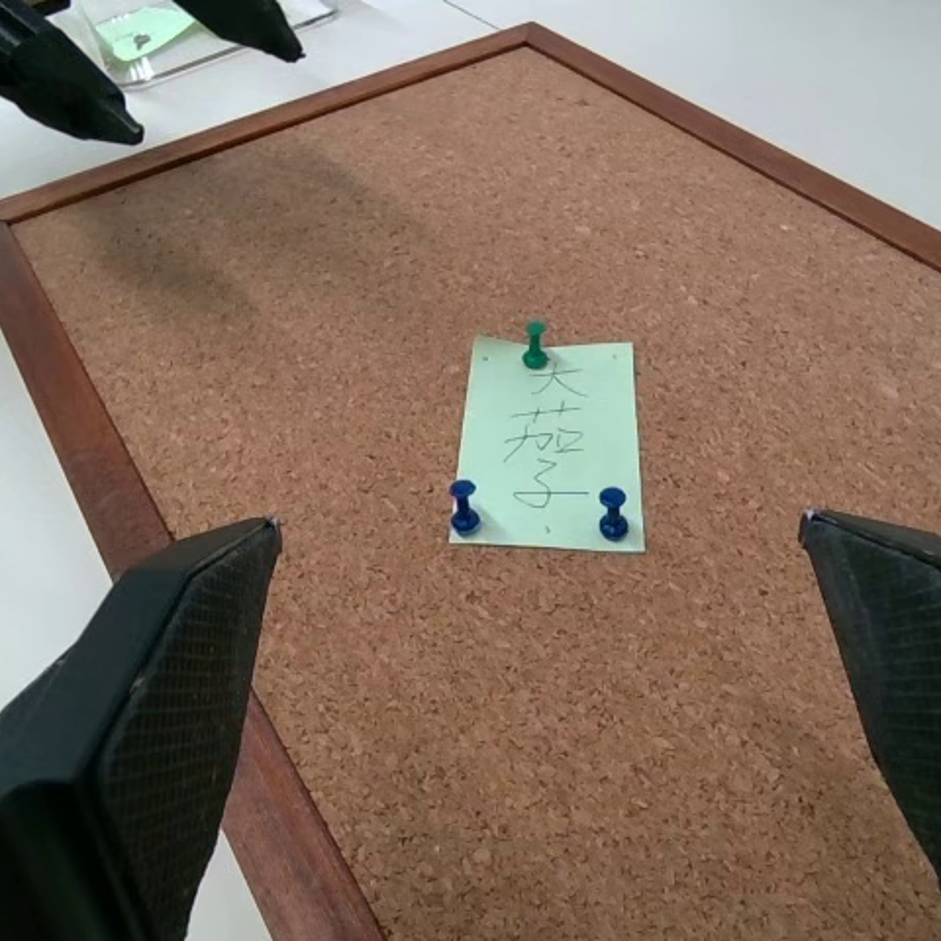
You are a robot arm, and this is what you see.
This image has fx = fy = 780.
- depth of the green note
Measure in cm.
- 21.6 cm
- the green note, width
Measure in cm.
- 5.0 cm
